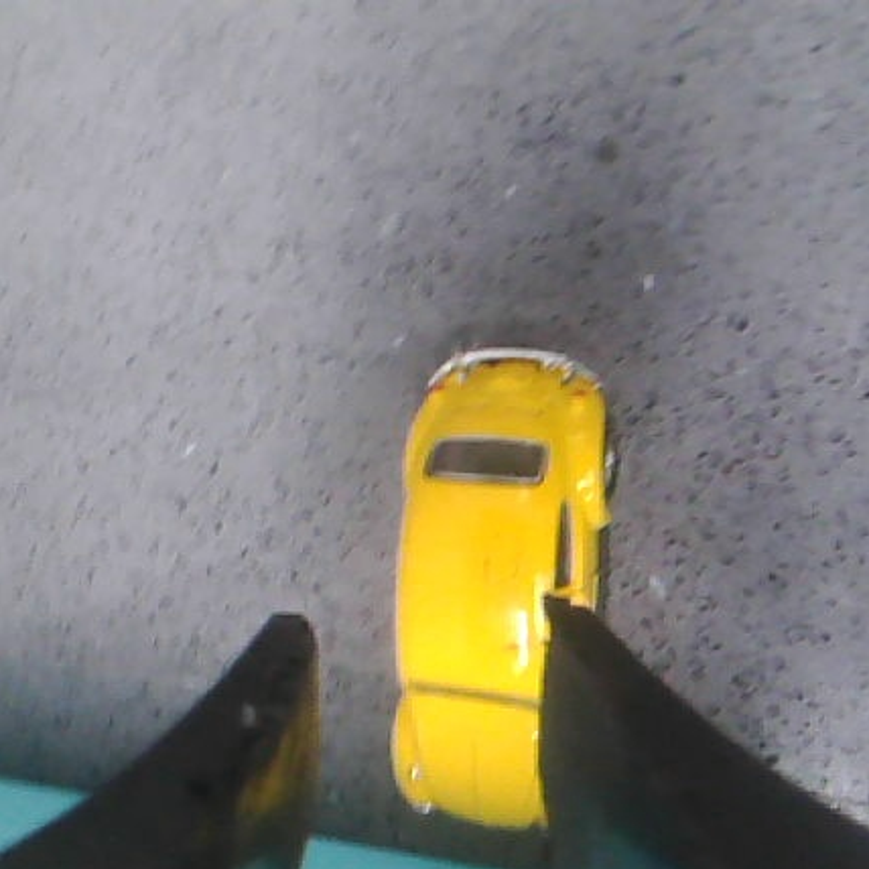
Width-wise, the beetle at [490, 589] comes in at four centimetres.
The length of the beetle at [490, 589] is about eleven centimetres.
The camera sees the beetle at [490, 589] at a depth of twenty centimetres.
